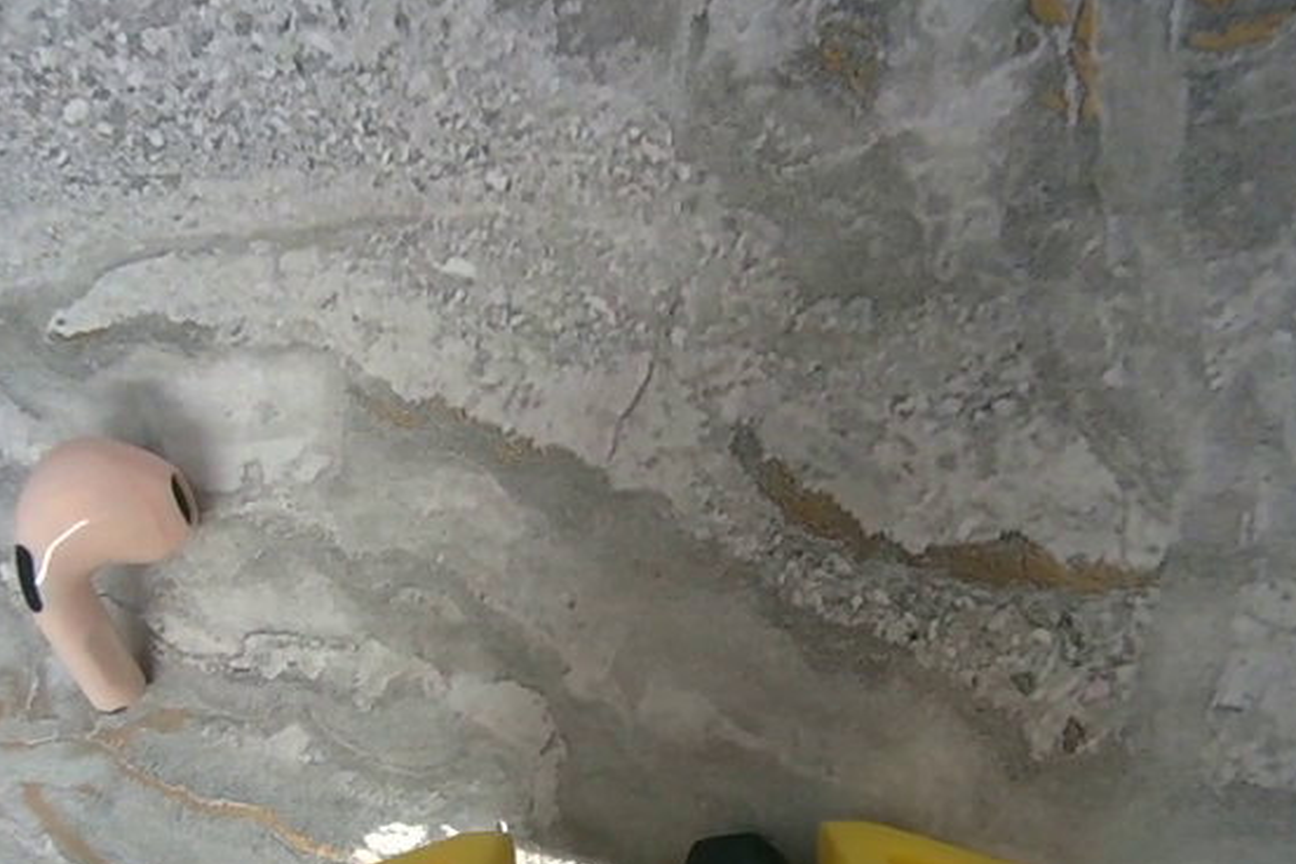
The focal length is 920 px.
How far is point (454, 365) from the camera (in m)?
0.09
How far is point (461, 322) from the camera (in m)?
0.09
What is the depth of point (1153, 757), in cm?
8.5
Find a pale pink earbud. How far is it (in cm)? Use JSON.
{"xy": [90, 545], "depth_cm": 9.6}
